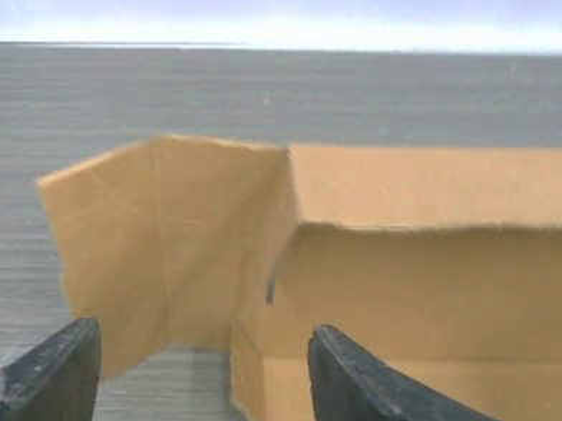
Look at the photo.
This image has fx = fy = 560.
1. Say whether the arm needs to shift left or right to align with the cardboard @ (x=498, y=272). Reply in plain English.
To reach the cardboard @ (x=498, y=272), the hand has to go right.
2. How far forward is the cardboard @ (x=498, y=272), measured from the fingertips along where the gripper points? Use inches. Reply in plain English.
In the pointing direction, the distance still to close between the jaws and the cardboard @ (x=498, y=272) is 4.6 in.
